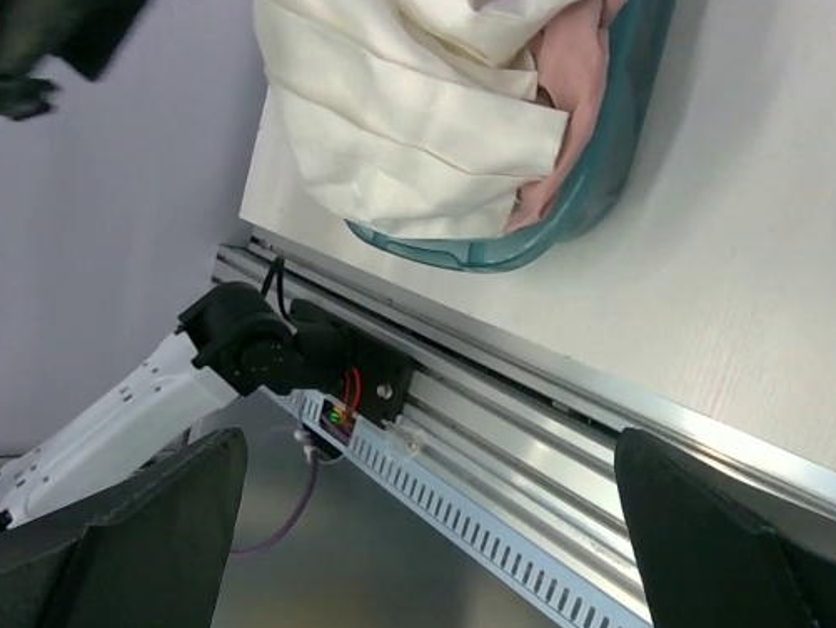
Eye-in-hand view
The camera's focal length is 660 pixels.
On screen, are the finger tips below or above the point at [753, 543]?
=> above
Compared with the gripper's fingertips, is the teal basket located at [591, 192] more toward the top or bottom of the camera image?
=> top
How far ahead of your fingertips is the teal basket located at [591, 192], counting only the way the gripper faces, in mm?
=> 235mm
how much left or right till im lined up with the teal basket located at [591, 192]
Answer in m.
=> right 0.092m
